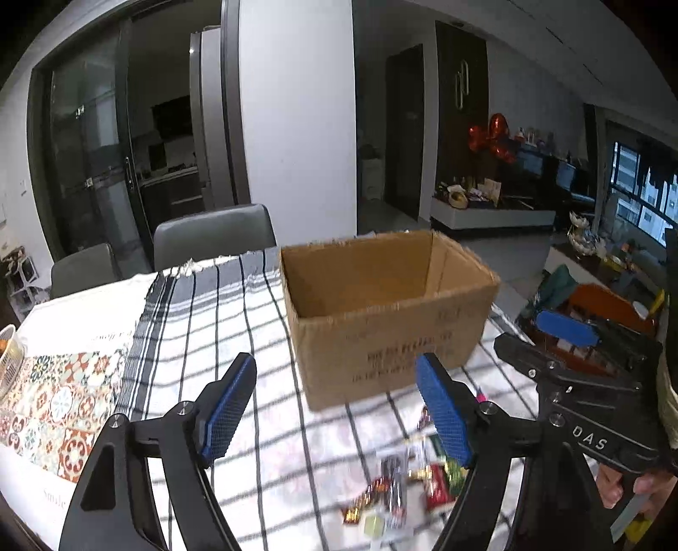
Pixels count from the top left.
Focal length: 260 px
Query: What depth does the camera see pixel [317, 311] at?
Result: 38.9 centimeters
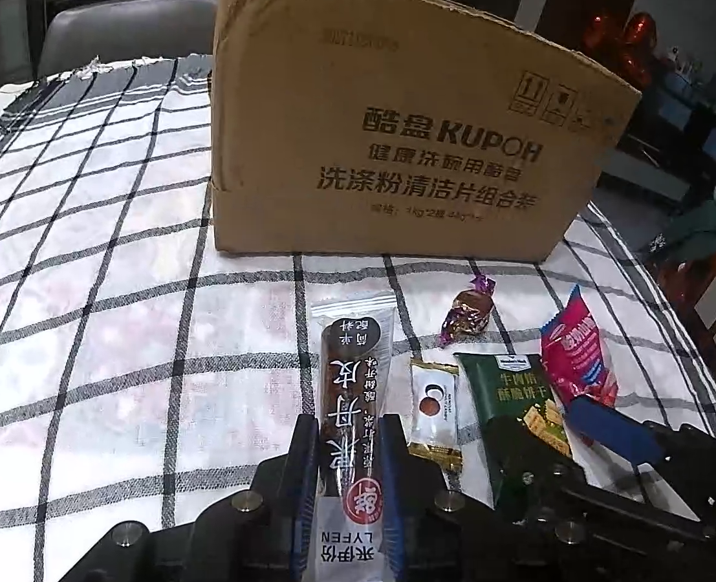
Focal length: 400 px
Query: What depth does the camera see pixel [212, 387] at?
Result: 16.4 centimeters
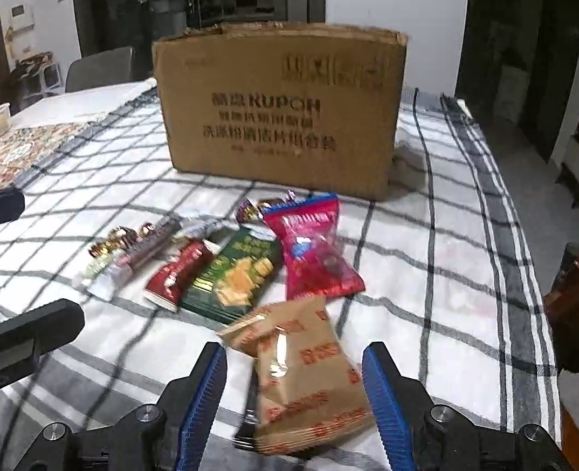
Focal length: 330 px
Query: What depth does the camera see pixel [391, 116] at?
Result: 25.1 centimeters
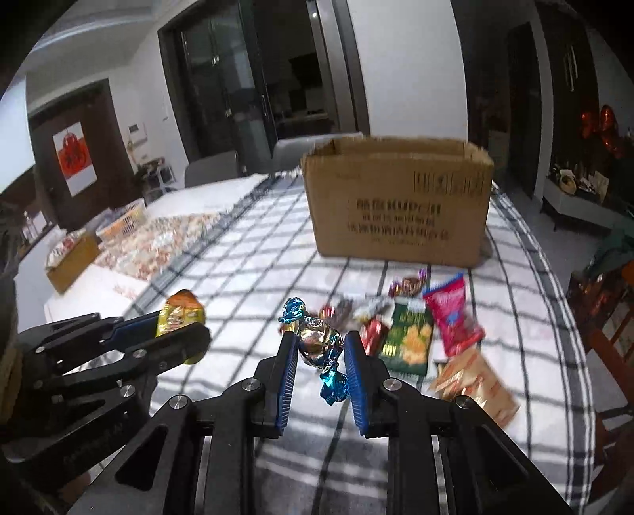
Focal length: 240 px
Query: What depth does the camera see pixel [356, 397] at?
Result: 7.9 centimeters
